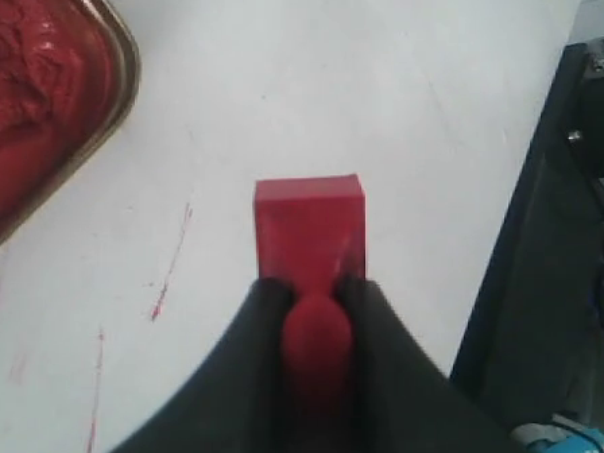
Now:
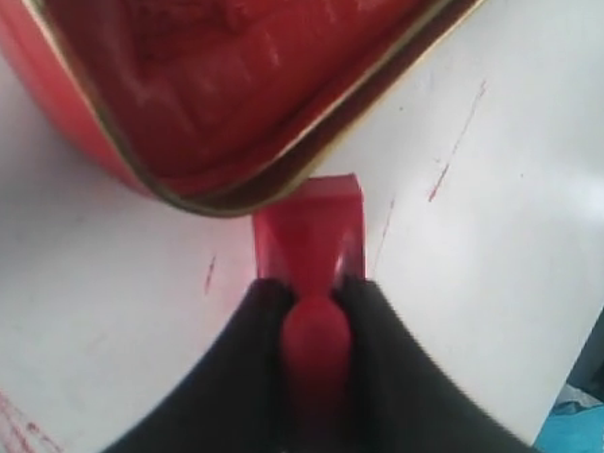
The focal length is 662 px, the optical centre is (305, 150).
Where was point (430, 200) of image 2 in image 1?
[154, 318]
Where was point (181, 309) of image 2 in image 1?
out of view
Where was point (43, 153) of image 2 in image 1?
out of view
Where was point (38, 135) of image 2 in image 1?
out of view
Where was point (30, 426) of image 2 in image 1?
out of view
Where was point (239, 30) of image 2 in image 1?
out of view
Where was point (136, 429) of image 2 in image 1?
on the gripper
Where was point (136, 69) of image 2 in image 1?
out of view
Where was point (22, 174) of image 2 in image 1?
out of view
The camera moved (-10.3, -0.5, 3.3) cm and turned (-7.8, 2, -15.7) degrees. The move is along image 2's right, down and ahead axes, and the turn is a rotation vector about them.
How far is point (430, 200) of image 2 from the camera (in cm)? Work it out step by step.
Same point in image 1: (154, 318)
Lens distortion: small
Corrected for the turn = (154, 318) rotated by (7.8, -2, 15.7) degrees = (106, 178)
Disparity in x = 106 − 430 = -324 px
Pixels from centre = 106 − 305 = -199 px
Depth = (focal length × move right − pixels from centre × move ahead) / disparity = (662 × (-10.3) − (-199) × 3.3) / (-324) = (-6818.6 − (-656.7)) / (-324) = -6161.9 / (-324) = 19.0 cm
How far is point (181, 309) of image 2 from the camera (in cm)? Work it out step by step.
Same point in image 1: out of view, so can't triangulate
Depth by eye ≈ 13.1 cm
